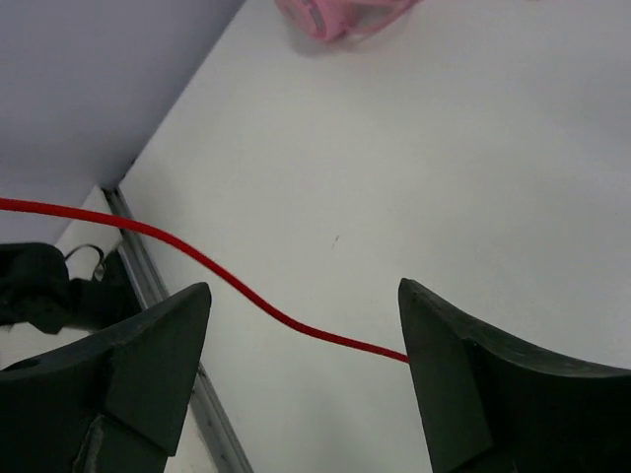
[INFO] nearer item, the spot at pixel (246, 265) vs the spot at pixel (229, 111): The spot at pixel (246, 265).
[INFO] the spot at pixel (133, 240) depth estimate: 54.9 cm.
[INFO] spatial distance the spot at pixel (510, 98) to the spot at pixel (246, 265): 27.6 cm.
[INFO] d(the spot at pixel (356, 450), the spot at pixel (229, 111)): 42.2 cm.
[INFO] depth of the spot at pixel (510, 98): 28.8 cm.
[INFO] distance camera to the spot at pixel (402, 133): 33.6 cm.
